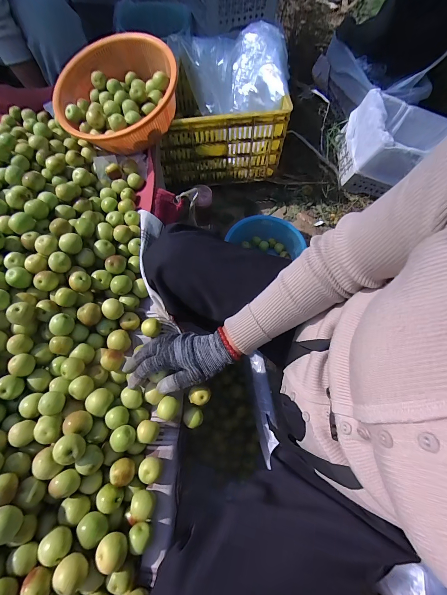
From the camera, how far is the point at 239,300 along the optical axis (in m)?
0.440

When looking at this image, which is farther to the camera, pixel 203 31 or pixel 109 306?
pixel 203 31

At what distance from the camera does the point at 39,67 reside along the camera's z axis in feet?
2.646

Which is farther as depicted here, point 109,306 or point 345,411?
point 109,306

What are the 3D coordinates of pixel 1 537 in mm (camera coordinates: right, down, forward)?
(-241, 261, 306)

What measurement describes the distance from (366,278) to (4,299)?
0.504 metres

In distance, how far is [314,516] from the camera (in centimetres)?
33.2

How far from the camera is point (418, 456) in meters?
0.176

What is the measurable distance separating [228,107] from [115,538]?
48.77 inches

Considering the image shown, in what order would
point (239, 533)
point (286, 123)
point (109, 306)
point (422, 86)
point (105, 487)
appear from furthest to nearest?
point (422, 86) → point (286, 123) → point (109, 306) → point (105, 487) → point (239, 533)

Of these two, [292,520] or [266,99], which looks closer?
[292,520]

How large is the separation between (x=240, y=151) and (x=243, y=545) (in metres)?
1.045

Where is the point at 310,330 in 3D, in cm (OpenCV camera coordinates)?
(12.4, 4.7, 39.3)

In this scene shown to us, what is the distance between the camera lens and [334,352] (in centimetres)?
30.9

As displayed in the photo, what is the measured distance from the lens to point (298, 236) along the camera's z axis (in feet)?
3.039

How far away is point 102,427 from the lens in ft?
1.298

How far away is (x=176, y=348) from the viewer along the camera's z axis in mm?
404

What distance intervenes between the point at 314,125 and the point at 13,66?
41.70 inches

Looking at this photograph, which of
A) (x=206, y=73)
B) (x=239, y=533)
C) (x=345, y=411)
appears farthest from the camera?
(x=206, y=73)

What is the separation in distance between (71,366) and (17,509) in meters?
0.168

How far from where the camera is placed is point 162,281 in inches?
17.96

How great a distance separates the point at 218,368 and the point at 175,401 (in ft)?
0.289

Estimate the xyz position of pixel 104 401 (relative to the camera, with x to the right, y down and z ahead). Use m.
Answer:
(-0.172, 0.150, 0.402)
